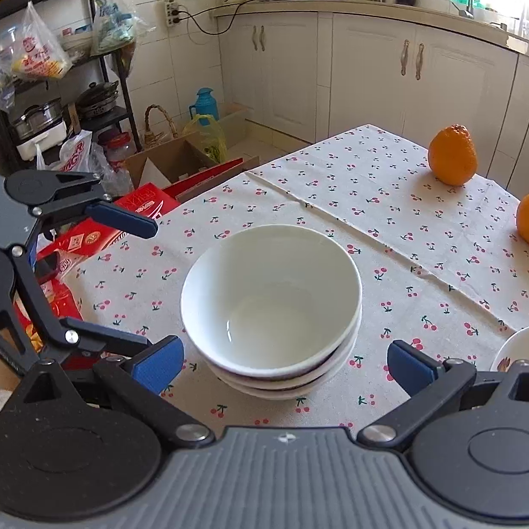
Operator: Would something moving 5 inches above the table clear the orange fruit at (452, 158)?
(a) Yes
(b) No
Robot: a
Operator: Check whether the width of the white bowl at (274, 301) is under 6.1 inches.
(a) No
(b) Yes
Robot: b
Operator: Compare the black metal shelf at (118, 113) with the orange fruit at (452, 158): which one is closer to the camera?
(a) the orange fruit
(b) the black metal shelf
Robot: a
